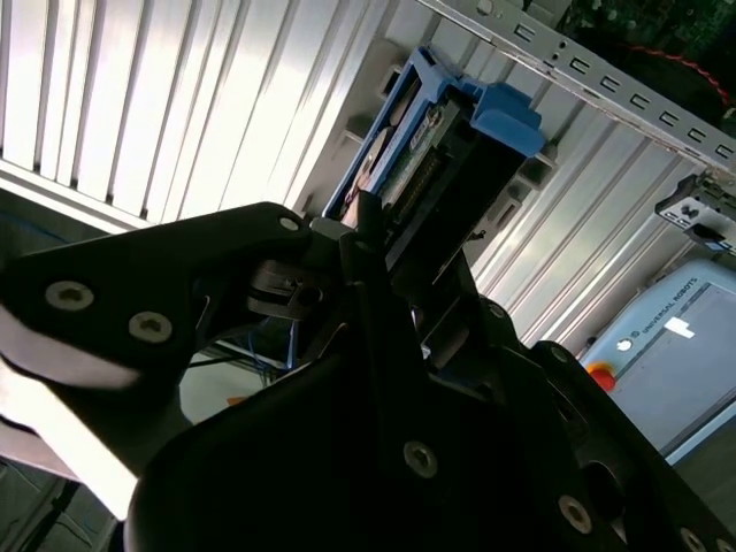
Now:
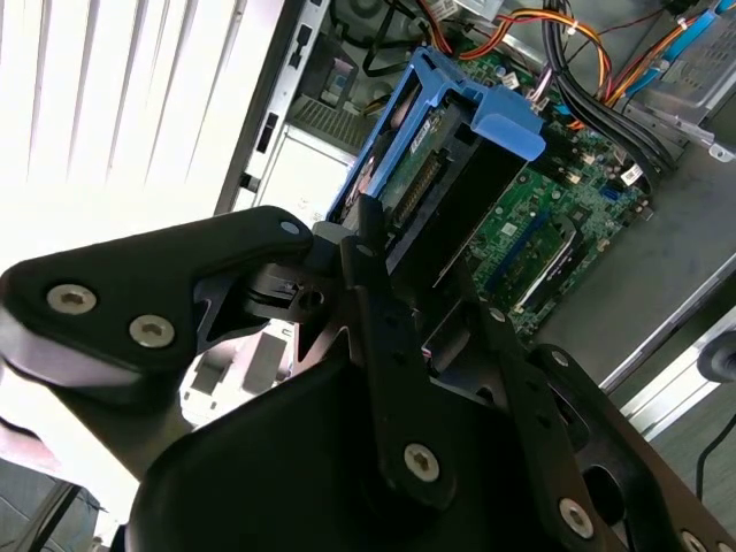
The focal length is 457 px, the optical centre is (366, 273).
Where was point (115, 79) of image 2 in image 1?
out of view
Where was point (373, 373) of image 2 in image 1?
on the gripper
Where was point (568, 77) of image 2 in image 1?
out of view
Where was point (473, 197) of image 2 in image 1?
moved
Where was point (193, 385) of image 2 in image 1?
hidden
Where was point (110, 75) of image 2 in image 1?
out of view
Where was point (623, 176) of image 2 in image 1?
out of view
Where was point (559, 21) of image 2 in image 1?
out of view
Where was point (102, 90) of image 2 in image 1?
out of view
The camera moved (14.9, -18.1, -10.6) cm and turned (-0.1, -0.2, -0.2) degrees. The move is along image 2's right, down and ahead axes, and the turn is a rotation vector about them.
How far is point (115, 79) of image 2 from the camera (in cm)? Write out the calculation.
Same point in image 1: out of view, so can't triangulate
Estimated depth ≈ 43.0 cm
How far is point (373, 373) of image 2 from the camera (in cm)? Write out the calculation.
Same point in image 1: it moves with the camera, so can't triangulate
Estimated depth ≈ 7.6 cm
